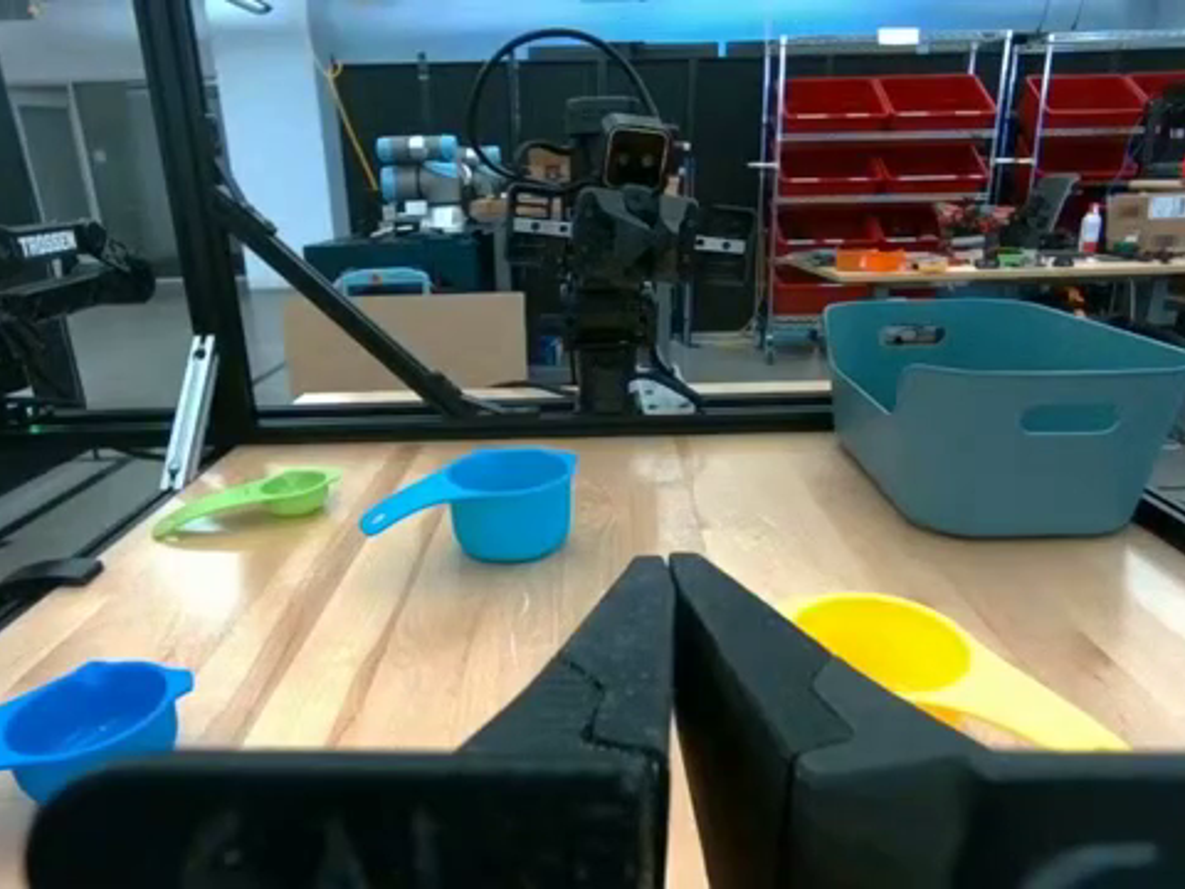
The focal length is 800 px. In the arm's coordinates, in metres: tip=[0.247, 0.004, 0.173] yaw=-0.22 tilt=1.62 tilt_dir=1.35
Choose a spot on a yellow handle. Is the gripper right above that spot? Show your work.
Yellow handle: pixel (993, 695)
Where the gripper would land: below the image
Error right in the image ≈ 0.142 m
Error up in the image ≈ 0.164 m
Image right, in the arm's axes = (cos(yaw), sin(yaw)) = (cos(-0.22), sin(-0.22)) = (0.976, -0.218)
Image up, in the arm's axes = (-sin(yaw), cos(yaw)) = (0.218, 0.976)
Move = error right × image right + error up × image up = 0.142 × (0.976, -0.218) + 0.164 × (0.218, 0.976) = (0.174, 0.129) m
Goal = tip + move = (0.247, 0.004) + (0.174, 0.129) = (0.421, 0.133) m
Distance to move = √(0.174² + 0.129²) = 0.217 m
Lined up (within 0.02 m)? 0.217 ≥ 0.02, so no
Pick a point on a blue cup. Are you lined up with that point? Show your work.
Blue cup: pixel (499, 517)
Where the gripper would land: below the image
Error right in the image ≈ -0.070 m
Error up in the image ≈ 0.363 m
Image right, in the arm's axes = (cos(yaw), sin(yaw)) = (cos(-0.22), sin(-0.22)) = (0.976, -0.218)
Image up, in the arm's axes = (-sin(yaw), cos(yaw)) = (0.218, 0.976)
Move = error right × image right + error up × image up = -0.070 × (0.976, -0.218) + 0.363 × (0.218, 0.976) = (0.011, 0.370) m
Goal = tip + move = (0.247, 0.004) + (0.011, 0.370) = (0.258, 0.374) m
Distance to move = √(0.011² + 0.370²) = 0.370 m
Lined up (within 0.02 m)? 0.370 ≥ 0.02, so no
